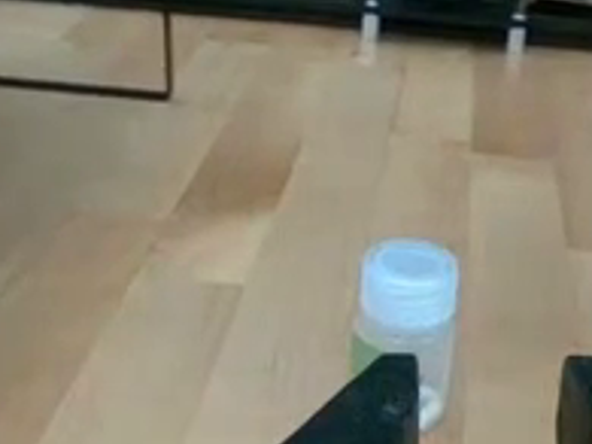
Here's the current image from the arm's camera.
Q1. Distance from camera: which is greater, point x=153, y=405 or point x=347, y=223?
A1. Point x=347, y=223

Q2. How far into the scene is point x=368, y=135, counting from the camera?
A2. 21.3 inches

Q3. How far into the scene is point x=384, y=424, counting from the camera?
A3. 3.3 inches

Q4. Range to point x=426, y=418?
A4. 12.9 inches

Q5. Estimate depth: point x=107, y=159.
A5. 19.9 inches

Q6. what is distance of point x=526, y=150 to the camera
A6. 20.8 inches

